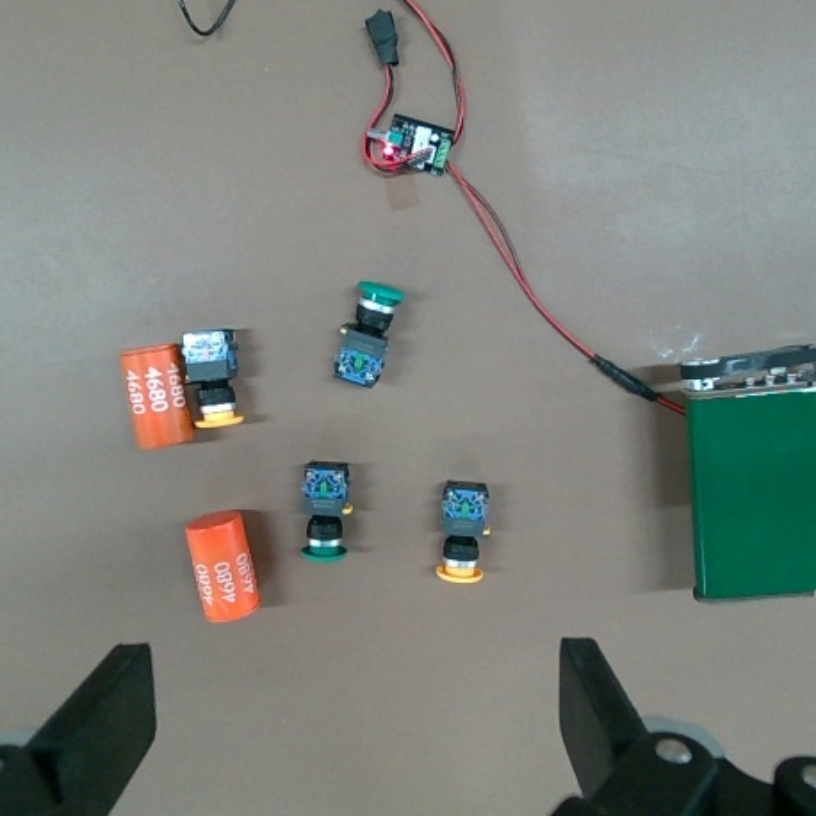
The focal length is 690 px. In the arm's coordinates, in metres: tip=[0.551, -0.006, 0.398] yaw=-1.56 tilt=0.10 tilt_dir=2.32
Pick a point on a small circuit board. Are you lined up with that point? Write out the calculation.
Small circuit board: at (412, 138)
Where the gripper would land: (428, 394)
Error right in the image ≈ -0.008 m
Error up in the image ≈ 0.200 m
Image right, in the arm's axes = (cos(yaw), sin(yaw)) = (cos(-1.56), sin(-1.56)) = (0.011, -1.000)
Image up, in the arm's axes = (-sin(yaw), cos(yaw)) = (1.000, 0.011)
Move = error right · image right + error up · image up = -0.008 · (0.011, -1.000) + 0.200 · (1.000, 0.011) = (0.200, 0.010) m
Target = tip + move = (0.551, -0.006) + (0.200, 0.010) = (0.751, 0.004) m
Length of the move = √(0.200² + 0.010²) = 0.200 m
Lined up (within 0.02 m)? 0.200 ≥ 0.02, so no
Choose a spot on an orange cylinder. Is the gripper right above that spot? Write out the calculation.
Orange cylinder: at (218, 540)
Where the gripper would land: (428, 394)
Error right in the image ≈ -0.169 m
Error up in the image ≈ -0.109 m
Image right, in the arm's axes = (cos(yaw), sin(yaw)) = (cos(-1.56), sin(-1.56)) = (0.011, -1.000)
Image up, in the arm's axes = (-sin(yaw), cos(yaw)) = (1.000, 0.011)
Move = error right · image right + error up · image up = -0.169 · (0.011, -1.000) + (-0.109) · (1.000, 0.011) = (-0.111, 0.168) m
Target = tip + move = (0.551, -0.006) + (-0.111, 0.168) = (0.440, 0.162) m
Length of the move = √((-0.111)² + 0.168²) = 0.201 m
Lined up (within 0.02 m)? 0.201 ≥ 0.02, so no
